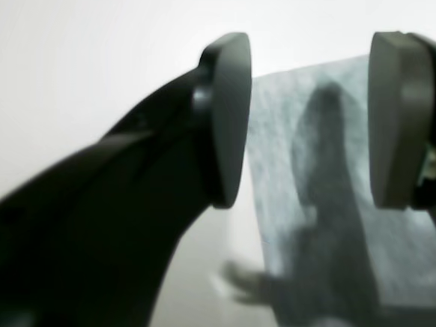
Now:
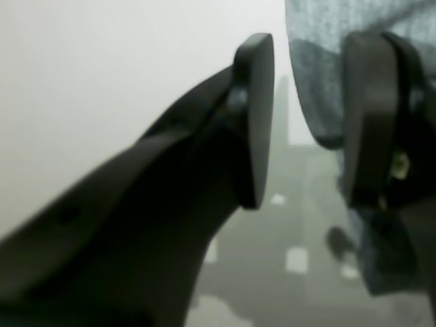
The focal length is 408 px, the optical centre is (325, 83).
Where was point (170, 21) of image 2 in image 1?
out of view
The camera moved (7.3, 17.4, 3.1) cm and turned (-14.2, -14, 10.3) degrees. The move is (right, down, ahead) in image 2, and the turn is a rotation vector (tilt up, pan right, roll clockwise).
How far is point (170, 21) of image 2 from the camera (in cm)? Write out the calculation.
Same point in image 1: out of view, so can't triangulate
Estimated depth: about 17.3 cm
